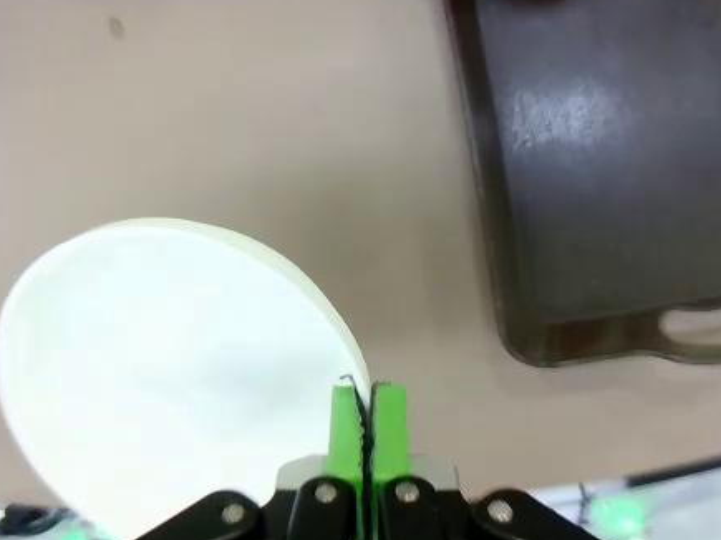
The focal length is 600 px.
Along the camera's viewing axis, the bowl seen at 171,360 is 19.0 centimeters out.
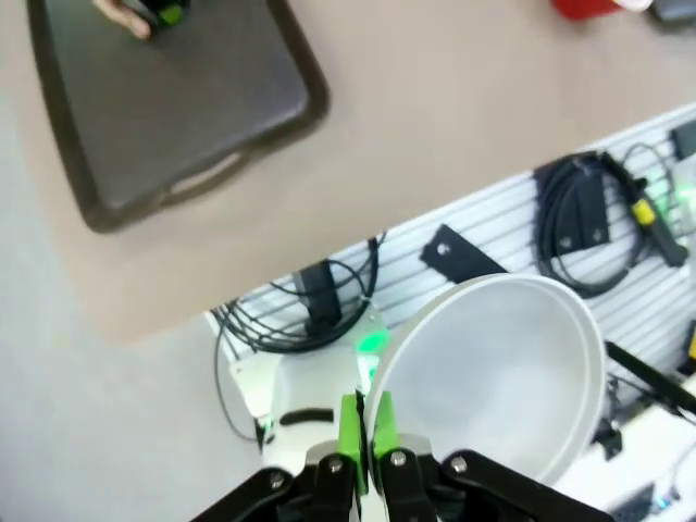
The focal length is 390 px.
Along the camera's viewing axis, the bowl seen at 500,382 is 18.6 centimeters out.
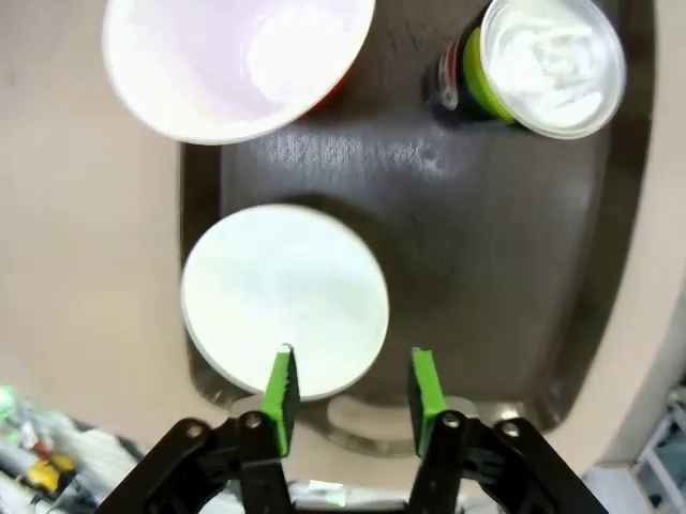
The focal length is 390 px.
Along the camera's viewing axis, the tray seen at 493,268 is 24.1 centimeters out.
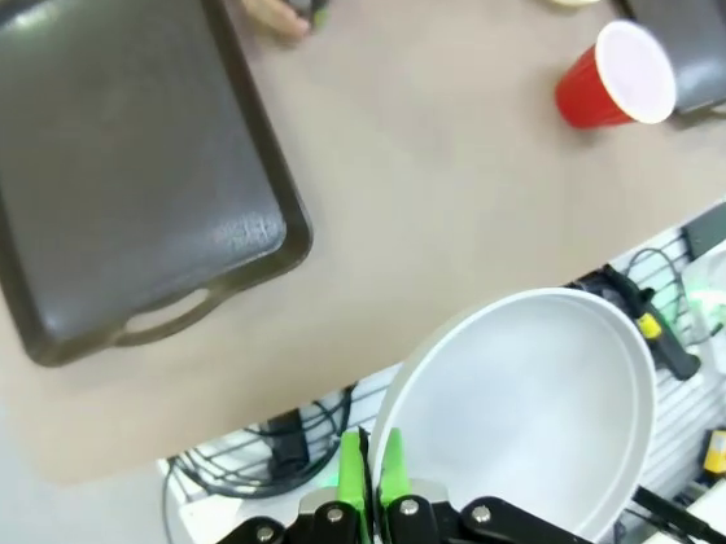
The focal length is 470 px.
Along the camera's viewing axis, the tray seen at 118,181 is 34.8 centimeters out.
